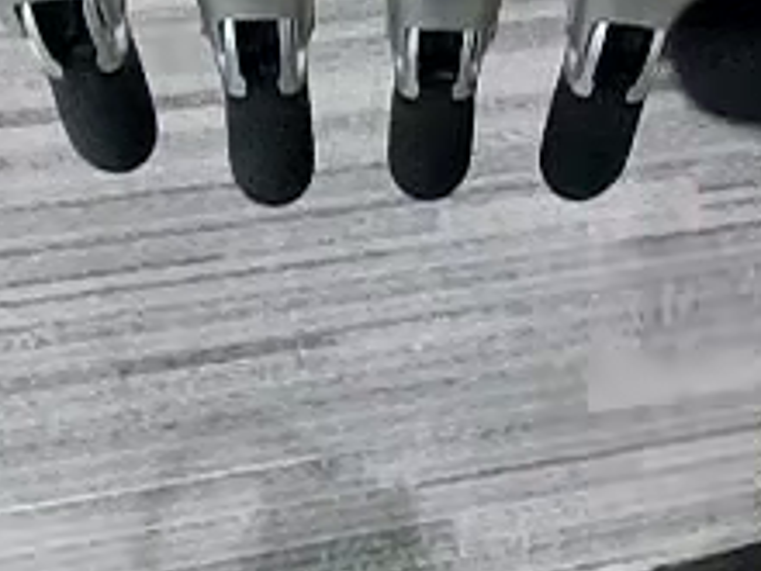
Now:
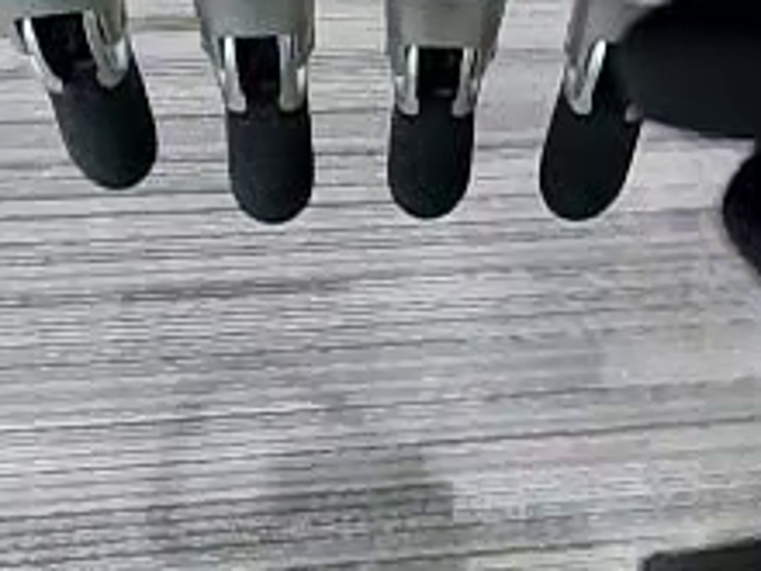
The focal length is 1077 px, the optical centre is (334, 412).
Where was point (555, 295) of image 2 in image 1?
[535, 330]
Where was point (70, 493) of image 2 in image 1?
[85, 568]
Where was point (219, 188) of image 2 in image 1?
[201, 259]
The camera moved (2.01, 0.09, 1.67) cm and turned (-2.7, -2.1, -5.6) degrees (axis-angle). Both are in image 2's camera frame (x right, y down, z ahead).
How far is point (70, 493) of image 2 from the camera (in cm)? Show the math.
In image 1: (85, 568)
Lens distortion: small
Without the rotation = (85, 568) rotated by (2.7, 2.1, 5.6) degrees = (116, 493)
Disparity in x = 116 − 70 = 46 px
Pixels from centre = 116 − 334 = -218 px
Depth = (focal length × move right − pixels from centre × move ahead) ÷ disparity = (1077 × 2.01 − (-218) × 1.67) ÷ 46 = (2164.77 − (-364.06)) ÷ 46 = 2528.83 ÷ 46 = 55.0 cm
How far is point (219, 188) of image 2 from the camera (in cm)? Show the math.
In image 1: (201, 259)
Lens distortion: small
Without the rotation = (201, 259) rotated by (2.7, 2.1, 5.6) degrees = (258, 197)
Disparity in x = 258 − 219 = 39 px
Pixels from centre = 258 − 334 = -76 px
Depth = (focal length × move right − pixels from centre × move ahead) ÷ disparity = (1077 × 2.01 − (-76) × 1.67) ÷ 39 = (2164.77 − (-126.92)) ÷ 39 = 2291.69 ÷ 39 = 58.8 cm
